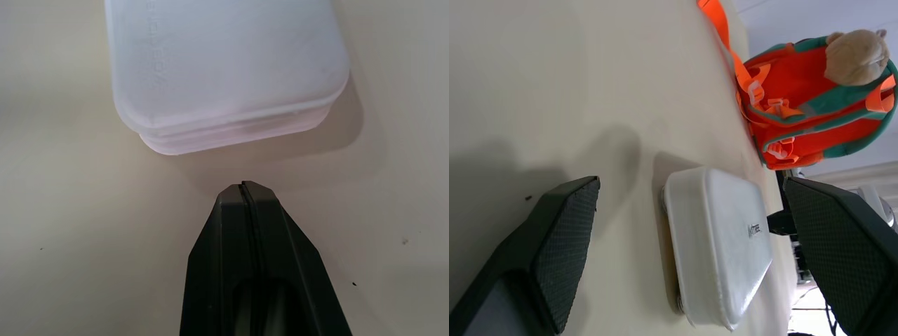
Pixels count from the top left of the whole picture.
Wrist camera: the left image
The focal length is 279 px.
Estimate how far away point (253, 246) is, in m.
0.062
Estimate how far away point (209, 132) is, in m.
0.103
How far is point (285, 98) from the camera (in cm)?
9.5
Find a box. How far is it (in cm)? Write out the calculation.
Location: (224, 63)
Endpoints: (111, 77), (348, 77)
Size in pixels = 348 - 111 = 237 px
Real size ≈ 8.5 cm
Distance from the camera = focal length · real size / size in pixels = 279 · 8.5 / 237 = 10.0 cm
